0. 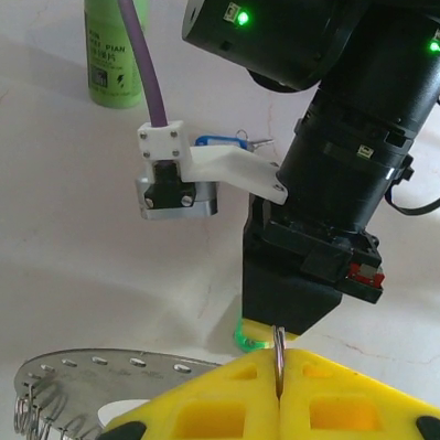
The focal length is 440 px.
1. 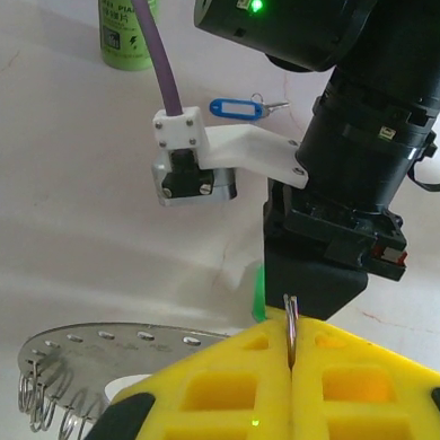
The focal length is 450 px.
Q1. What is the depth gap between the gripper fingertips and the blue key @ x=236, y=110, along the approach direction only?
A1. About 324 mm.

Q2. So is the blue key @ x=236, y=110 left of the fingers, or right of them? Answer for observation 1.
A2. Left.

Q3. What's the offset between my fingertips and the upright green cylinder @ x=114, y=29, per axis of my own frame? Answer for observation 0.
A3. Left: 134 mm / up: 54 mm / forward: 310 mm.

